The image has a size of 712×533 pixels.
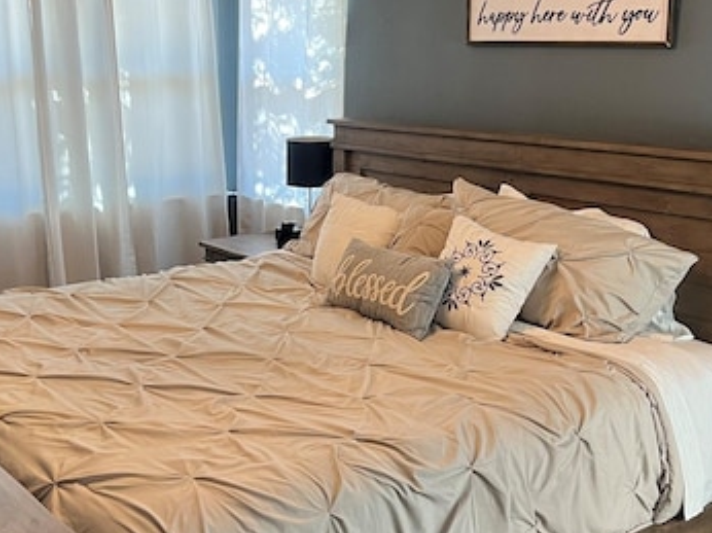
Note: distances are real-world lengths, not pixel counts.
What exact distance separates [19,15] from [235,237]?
141cm

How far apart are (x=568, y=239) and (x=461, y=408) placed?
2.86 feet

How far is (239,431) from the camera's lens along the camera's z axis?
6.92 ft

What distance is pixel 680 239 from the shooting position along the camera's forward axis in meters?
3.04

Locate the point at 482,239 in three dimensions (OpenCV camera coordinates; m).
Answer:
(0.39, -0.08, 2.98)

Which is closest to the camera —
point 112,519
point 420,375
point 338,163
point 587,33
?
point 112,519

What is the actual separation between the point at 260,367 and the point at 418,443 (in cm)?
66

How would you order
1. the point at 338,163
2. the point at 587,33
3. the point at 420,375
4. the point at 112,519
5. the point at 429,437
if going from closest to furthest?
the point at 112,519
the point at 429,437
the point at 420,375
the point at 587,33
the point at 338,163

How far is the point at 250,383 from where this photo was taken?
2449 mm

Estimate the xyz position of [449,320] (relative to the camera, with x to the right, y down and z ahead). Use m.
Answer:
(0.28, 0.16, 2.92)

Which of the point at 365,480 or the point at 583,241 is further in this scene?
the point at 583,241

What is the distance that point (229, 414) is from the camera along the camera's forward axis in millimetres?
2219

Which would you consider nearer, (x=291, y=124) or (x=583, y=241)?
(x=583, y=241)

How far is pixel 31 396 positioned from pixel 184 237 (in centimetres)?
274

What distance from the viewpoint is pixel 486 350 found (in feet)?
8.94

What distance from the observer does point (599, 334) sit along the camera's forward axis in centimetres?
277

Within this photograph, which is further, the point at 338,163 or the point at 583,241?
the point at 338,163

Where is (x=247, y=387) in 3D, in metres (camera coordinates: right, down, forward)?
(-0.28, 0.31, 2.42)

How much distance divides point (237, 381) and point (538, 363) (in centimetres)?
81

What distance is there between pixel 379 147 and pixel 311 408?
6.45ft

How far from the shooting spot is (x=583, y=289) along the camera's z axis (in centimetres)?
282

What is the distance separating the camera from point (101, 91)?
461 cm

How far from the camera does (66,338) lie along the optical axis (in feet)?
9.14
